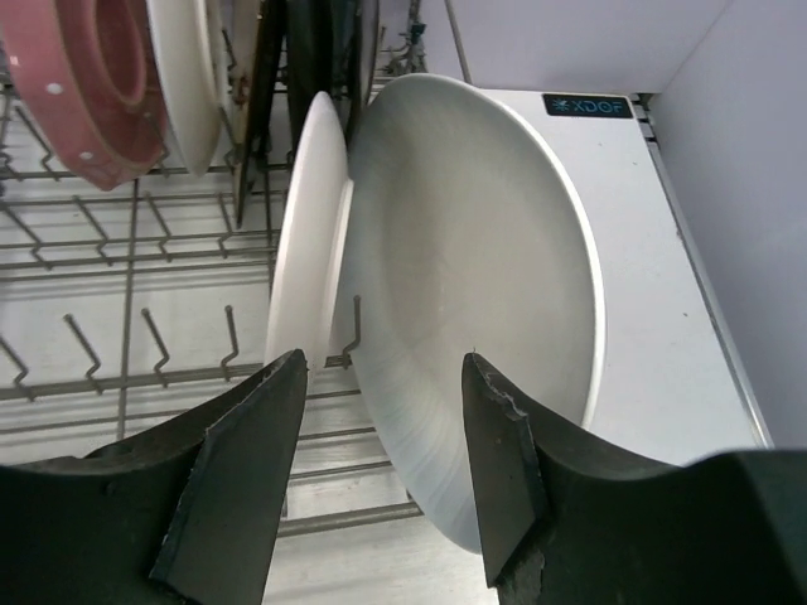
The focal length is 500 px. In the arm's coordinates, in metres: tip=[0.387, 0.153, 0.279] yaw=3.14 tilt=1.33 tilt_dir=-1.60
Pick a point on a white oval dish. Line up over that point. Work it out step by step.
White oval dish: at (472, 252)
Where the gripper would land: (358, 473)
Error right in the image ~ 0.046 m
Error up in the image ~ 0.080 m
Image right, in the arm's axes = (cos(yaw), sin(yaw)) = (cos(3.14), sin(3.14)) = (-1.000, 0.002)
Image up, in the arm's axes = (-sin(yaw), cos(yaw)) = (-0.002, -1.000)
Move = error right * image right + error up * image up = 0.046 * (-1.000, 0.002) + 0.080 * (-0.002, -1.000) = (-0.046, -0.080) m
Goal = tip + move = (0.387, 0.153) + (-0.046, -0.080) = (0.341, 0.073) m
Distance to move = sqrt((-0.046)**2 + (-0.080)**2) = 0.092 m
Lined up before moving (within 0.02 m)? 0.092 >= 0.02, so no
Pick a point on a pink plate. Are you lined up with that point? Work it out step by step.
Pink plate: at (80, 56)
Where the gripper would land: (358, 473)
Error right in the image ~ -0.180 m
Error up in the image ~ 0.212 m
Image right, in the arm's axes = (cos(yaw), sin(yaw)) = (cos(3.14), sin(3.14)) = (-1.000, 0.002)
Image up, in the arm's axes = (-sin(yaw), cos(yaw)) = (-0.002, -1.000)
Move = error right * image right + error up * image up = -0.180 * (-1.000, 0.002) + 0.212 * (-0.002, -1.000) = (0.180, -0.212) m
Goal = tip + move = (0.387, 0.153) + (0.180, -0.212) = (0.567, -0.059) m
Distance to move = sqrt(0.180**2 + (-0.212)**2) = 0.278 m
Lined up (within 0.02 m)? 0.278 >= 0.02, so no
